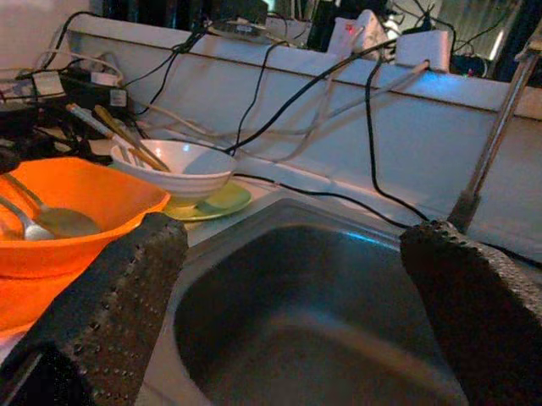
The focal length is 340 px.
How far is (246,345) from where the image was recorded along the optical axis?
0.450 metres

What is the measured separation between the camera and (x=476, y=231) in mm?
502

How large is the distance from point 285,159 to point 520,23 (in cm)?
40.2

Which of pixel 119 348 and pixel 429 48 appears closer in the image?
pixel 119 348

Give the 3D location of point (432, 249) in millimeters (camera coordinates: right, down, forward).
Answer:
(42, 13, 87)

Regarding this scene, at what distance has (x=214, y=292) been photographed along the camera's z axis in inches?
14.17

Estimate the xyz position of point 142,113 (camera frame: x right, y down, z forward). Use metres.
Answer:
(-0.275, -0.182, 0.731)

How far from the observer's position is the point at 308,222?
0.495 metres

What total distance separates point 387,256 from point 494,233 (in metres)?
0.168

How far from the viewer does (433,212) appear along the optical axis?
20.11 inches

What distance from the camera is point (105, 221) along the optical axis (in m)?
0.333

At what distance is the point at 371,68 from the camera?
0.496 metres

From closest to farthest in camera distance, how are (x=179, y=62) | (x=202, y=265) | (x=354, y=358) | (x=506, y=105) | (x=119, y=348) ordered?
(x=119, y=348) → (x=202, y=265) → (x=506, y=105) → (x=354, y=358) → (x=179, y=62)

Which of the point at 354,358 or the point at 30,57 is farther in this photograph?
the point at 30,57

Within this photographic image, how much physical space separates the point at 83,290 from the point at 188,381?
0.187 meters

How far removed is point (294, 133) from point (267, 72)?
11.4 centimetres

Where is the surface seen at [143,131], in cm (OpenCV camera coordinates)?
(-26.7, -14.0, 71.3)

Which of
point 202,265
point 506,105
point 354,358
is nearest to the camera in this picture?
point 202,265

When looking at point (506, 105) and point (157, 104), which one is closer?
point (506, 105)

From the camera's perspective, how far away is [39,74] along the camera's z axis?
0.633 meters

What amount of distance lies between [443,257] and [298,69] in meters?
0.517

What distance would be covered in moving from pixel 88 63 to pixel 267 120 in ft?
1.448

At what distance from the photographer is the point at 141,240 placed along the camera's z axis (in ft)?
0.246
